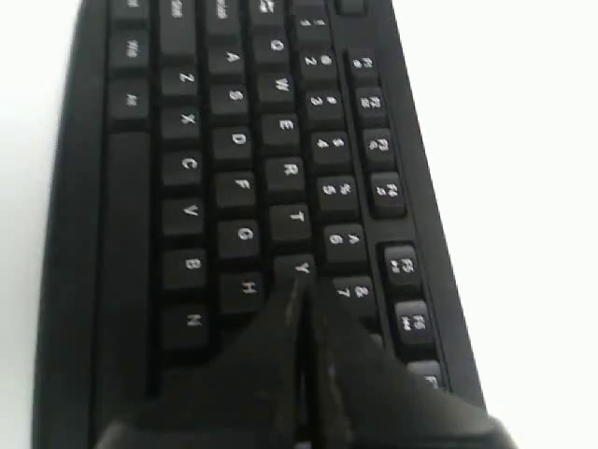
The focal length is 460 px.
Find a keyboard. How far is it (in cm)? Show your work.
Position in the image: (241, 152)
Endpoints: (49, 228), (432, 188)
Size in the image = sqrt((432 - 49)^2 + (228 - 188)^2) = 385 px
Physical size ≈ 14.1 cm
Distance from the camera = focal length * physical size / size in the image = 460 * 14.1 / 385 = 16.8 cm
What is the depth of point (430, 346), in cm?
15.3
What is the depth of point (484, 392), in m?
0.166
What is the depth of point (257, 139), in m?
0.178
